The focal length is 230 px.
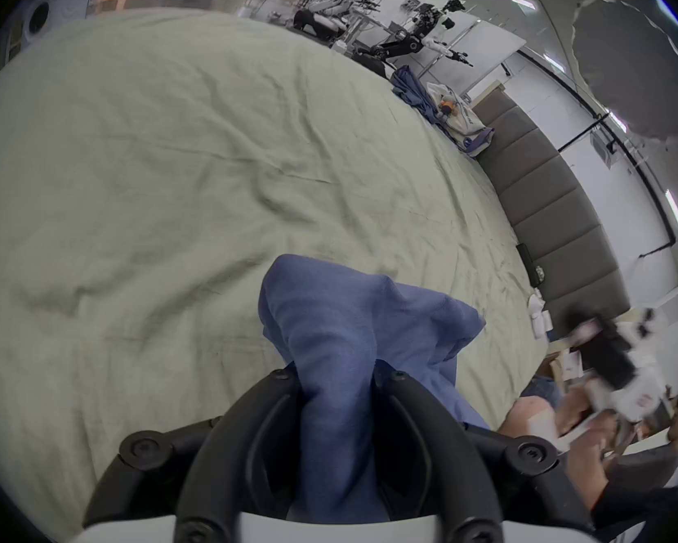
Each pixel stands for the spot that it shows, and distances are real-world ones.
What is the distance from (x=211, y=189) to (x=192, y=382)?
0.502 ft

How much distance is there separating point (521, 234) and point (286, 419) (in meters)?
0.981

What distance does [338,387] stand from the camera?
88 millimetres

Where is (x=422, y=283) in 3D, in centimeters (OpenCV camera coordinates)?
(10.2, 1.5, 27.2)

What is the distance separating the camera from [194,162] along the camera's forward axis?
172mm

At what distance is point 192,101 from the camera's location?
0.635 ft

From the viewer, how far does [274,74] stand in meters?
0.308

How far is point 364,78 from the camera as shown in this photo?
57.5 cm

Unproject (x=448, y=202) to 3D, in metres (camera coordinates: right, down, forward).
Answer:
(0.227, -0.143, 0.433)

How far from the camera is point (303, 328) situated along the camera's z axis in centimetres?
10.2

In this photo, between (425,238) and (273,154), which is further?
(425,238)

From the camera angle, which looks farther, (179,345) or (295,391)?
(179,345)

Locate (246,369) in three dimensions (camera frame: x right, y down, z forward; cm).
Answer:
(-6.2, 6.7, 14.0)

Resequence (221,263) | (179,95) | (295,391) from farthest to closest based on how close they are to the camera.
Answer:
(179,95) > (221,263) > (295,391)

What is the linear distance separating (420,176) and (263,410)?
0.454m

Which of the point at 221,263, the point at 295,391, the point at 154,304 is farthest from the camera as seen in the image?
the point at 221,263

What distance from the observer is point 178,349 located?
0.121 metres

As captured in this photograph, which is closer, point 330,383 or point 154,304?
point 330,383

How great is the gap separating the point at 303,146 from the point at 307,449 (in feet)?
0.962

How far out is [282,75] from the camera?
320 millimetres

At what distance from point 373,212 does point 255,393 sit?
0.800 feet

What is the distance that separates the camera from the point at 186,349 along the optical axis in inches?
4.88

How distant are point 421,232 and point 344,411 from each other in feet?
0.952
